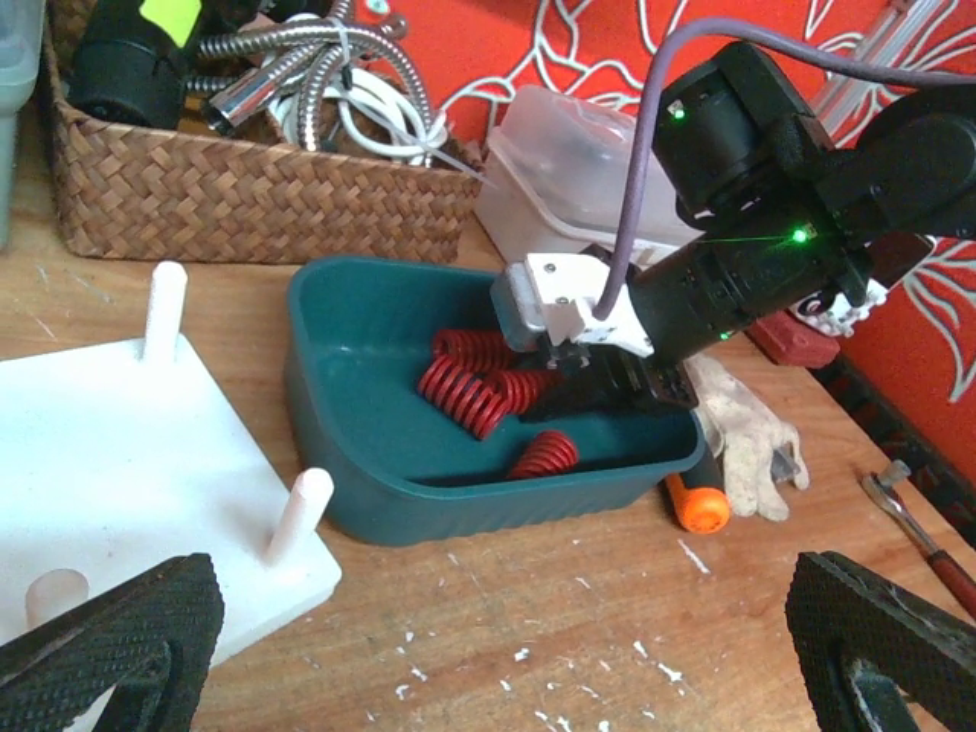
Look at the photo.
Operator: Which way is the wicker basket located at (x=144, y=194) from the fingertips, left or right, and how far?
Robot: Close to 196 millimeters left.
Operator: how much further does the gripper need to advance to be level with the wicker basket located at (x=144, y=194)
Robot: Something like 256 millimeters.
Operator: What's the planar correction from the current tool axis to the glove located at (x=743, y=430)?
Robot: You'd move 185 millimeters right and 166 millimeters down.
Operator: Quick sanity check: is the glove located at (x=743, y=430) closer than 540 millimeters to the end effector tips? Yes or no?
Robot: yes
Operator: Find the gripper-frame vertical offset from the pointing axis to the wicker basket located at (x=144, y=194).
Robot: Looks like 21 millimeters up.
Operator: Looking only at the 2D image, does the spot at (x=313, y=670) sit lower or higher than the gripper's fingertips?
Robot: The spot at (x=313, y=670) is lower in the 2D image.
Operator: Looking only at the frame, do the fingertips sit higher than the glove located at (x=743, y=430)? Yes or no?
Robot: No.
